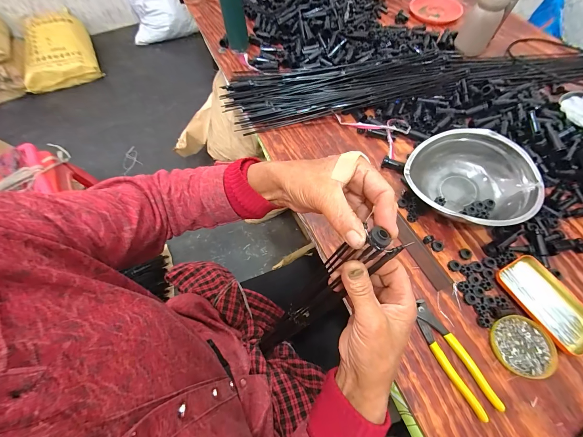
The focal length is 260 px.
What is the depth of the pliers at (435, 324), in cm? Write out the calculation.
Opposite edges: (421, 299), (501, 412)
True span across the line of sight ≈ 20.4 cm
Span in pixels = √((501 − 421)² + (412 − 299)²) = 138 px
Distance from the camera = focal length × true span ÷ span in pixels = 260 × 20.4 ÷ 138 = 38.4 cm
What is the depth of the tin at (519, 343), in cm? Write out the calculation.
Opposite edges: (491, 346), (555, 346)
True span across the line of sight ≈ 9.7 cm
Span in pixels = 555 − 491 = 64 px
Distance from the camera = focal length × true span ÷ span in pixels = 260 × 9.7 ÷ 64 = 39.4 cm
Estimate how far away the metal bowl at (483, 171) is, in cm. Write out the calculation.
Opposite edges: (404, 164), (545, 190)
True span across the line of sight ≈ 26.2 cm
Span in pixels = √((545 − 404)² + (190 − 164)²) = 143 px
Distance from the camera = focal length × true span ÷ span in pixels = 260 × 26.2 ÷ 143 = 47.6 cm
